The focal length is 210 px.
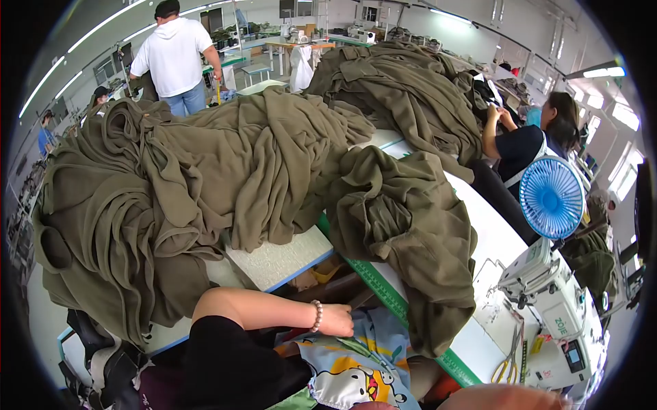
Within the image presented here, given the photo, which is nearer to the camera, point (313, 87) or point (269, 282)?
point (269, 282)

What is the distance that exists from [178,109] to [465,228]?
6.516ft

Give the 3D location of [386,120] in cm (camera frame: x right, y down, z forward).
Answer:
(21.8, -34.3, 74.3)

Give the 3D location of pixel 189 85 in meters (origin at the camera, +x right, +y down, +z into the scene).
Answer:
(-1.039, -0.929, 1.113)

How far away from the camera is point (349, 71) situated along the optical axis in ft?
2.340

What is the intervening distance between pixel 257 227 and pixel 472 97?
1.316 m

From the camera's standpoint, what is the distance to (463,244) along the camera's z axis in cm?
40.8

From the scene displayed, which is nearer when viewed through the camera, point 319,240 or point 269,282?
point 269,282

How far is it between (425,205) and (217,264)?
46.1 centimetres

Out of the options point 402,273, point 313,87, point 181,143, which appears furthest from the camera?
point 313,87

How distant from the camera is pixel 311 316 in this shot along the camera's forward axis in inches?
14.05

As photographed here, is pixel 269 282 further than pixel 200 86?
No

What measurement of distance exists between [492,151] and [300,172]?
0.835 metres

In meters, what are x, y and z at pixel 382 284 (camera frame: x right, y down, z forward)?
(0.114, 0.162, 0.431)

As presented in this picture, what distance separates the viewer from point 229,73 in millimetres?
1937

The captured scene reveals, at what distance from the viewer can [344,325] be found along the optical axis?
0.384m

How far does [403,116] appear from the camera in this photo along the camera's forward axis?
0.666 m

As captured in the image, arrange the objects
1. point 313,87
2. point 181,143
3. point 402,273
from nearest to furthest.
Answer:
point 402,273
point 181,143
point 313,87

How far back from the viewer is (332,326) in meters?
0.365

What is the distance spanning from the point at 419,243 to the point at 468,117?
0.706 meters

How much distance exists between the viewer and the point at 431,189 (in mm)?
477

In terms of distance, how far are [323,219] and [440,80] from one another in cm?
73.6

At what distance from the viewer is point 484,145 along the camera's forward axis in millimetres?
725
